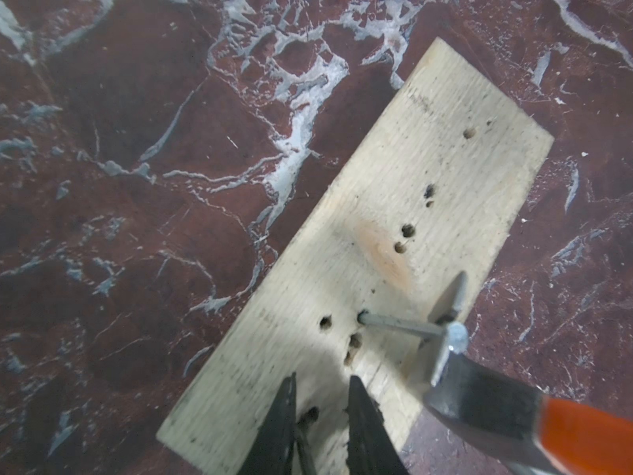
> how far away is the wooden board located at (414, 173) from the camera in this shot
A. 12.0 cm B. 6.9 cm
A
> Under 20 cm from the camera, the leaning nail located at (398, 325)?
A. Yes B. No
A
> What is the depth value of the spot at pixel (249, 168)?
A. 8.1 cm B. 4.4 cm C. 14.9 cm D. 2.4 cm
C
